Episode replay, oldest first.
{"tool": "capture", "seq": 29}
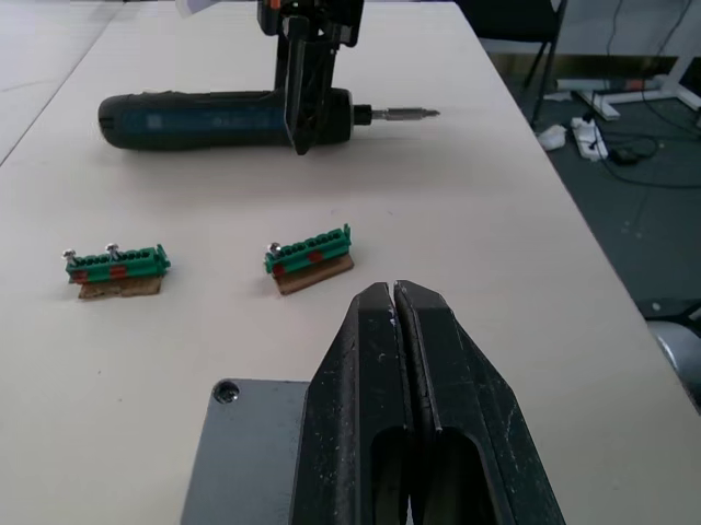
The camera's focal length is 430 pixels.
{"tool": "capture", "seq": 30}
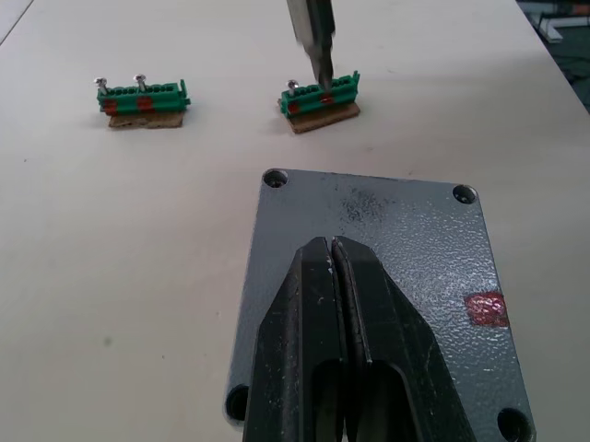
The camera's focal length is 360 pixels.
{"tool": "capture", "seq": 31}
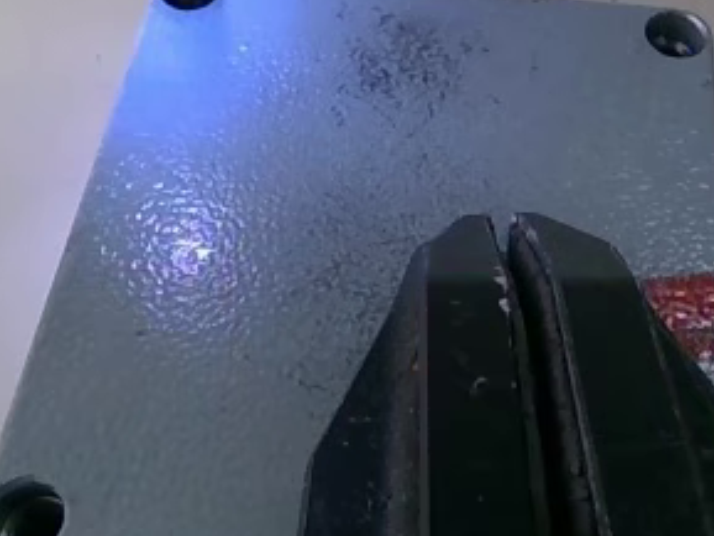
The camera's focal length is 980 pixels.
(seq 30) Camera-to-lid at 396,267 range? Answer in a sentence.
It's about 10.1 cm away.
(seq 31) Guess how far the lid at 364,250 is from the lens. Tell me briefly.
Maybe 10.4 cm.
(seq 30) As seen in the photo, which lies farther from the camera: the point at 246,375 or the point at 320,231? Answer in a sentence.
It would be the point at 320,231.
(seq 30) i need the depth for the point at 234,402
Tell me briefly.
Looks like 7.7 cm.
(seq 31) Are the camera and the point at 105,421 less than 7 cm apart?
nope
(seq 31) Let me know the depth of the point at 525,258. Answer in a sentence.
The depth is 9.3 cm.
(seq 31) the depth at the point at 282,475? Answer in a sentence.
That's 9.3 cm.
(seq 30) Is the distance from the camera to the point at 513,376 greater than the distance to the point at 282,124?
nope
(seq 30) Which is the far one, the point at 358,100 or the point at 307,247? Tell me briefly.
Farther: the point at 358,100
